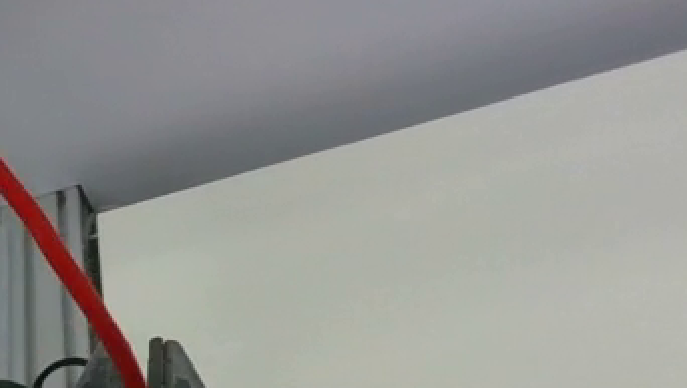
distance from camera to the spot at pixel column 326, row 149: 749 mm
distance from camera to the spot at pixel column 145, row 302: 607 mm
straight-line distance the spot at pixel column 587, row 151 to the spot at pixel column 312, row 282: 213 mm
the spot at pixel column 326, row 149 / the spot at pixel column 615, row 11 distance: 240 mm
